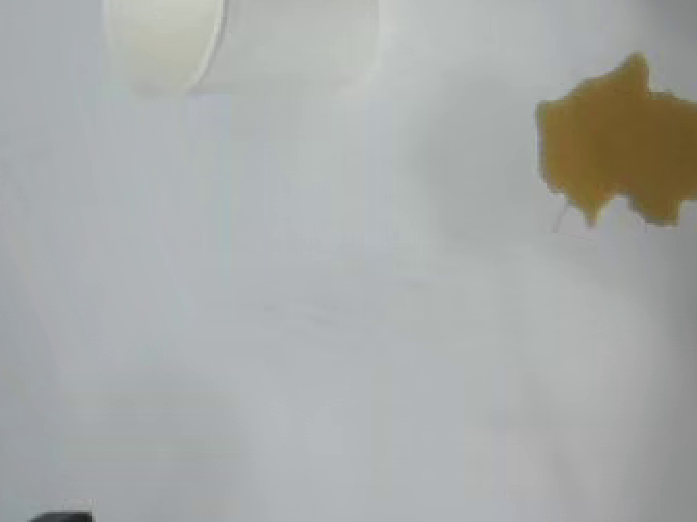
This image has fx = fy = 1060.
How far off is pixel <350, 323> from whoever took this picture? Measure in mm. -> Maybe 424 millimeters.
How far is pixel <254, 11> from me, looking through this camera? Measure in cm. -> Pixel <254, 11> sits about 35.5 centimeters away.
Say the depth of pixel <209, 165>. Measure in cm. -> I'd say 49.0 centimeters.
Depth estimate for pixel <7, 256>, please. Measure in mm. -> Around 626 millimeters.
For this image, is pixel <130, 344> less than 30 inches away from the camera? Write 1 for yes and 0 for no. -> 1
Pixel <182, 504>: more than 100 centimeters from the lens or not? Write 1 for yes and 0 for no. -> 0
